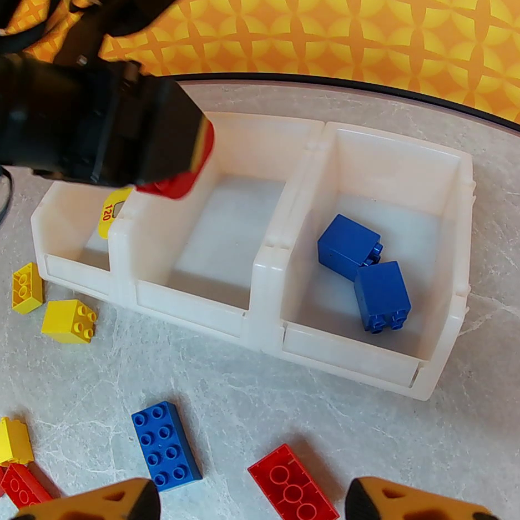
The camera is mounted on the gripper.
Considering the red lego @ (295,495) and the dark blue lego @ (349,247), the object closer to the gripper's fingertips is the red lego.
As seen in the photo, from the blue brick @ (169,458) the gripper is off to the right.
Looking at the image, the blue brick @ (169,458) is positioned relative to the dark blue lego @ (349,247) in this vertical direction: down.
